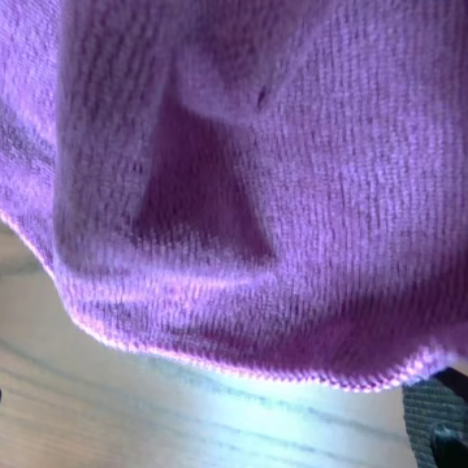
horizontal and vertical end effector correction for the purple terry cloth at [295, 177]:
right by 1.0 inches; up by 1.5 inches
tool tip to the purple terry cloth at [295, 177] along axis:
1.3 inches
